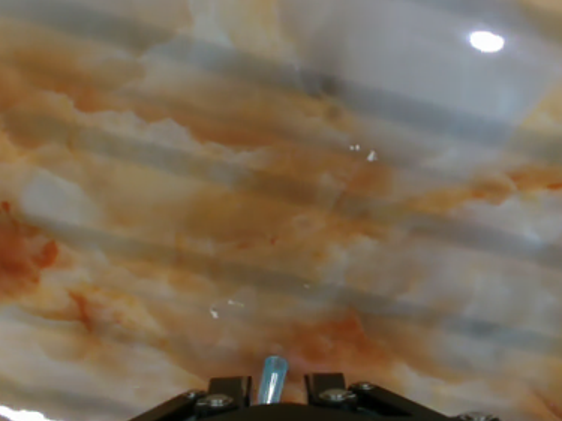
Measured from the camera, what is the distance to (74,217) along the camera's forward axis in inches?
10.02

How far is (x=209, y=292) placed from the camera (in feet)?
0.886

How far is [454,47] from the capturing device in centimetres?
22.8

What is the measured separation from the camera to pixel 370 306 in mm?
274

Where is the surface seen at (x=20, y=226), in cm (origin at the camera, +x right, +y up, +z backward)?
(-9.8, -0.6, -25.6)

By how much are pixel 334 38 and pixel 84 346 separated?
0.526 feet

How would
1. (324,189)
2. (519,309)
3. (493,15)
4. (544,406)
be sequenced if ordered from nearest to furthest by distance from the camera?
(493,15)
(324,189)
(519,309)
(544,406)

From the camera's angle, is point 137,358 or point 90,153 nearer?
point 90,153

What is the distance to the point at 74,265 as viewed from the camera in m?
0.264

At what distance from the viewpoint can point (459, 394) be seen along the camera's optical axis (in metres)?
0.294

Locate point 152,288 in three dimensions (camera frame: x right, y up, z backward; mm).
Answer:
(-51, -31, -269)

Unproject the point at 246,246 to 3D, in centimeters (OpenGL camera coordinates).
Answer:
(-1.3, -1.4, -26.1)

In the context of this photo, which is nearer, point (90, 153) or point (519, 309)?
point (90, 153)

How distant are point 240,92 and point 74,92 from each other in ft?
0.187

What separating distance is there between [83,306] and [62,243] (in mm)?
29

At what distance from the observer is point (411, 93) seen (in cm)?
23.5

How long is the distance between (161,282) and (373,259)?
84 millimetres

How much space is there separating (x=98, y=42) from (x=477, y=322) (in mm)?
182

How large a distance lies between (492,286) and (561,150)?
0.198 ft

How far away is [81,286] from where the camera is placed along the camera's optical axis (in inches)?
10.55

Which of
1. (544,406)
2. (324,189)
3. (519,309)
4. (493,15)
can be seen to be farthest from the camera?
(544,406)

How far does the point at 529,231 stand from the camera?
10.22 inches

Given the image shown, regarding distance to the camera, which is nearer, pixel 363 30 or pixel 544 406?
pixel 363 30
